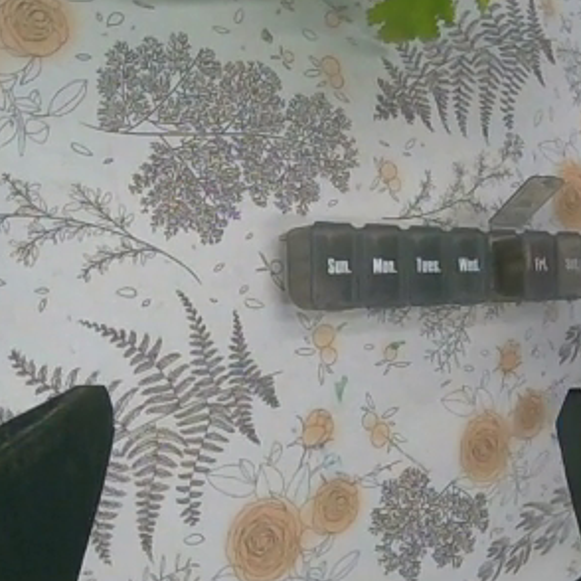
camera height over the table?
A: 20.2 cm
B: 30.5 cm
B
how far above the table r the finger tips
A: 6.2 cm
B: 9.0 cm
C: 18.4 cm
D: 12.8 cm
C
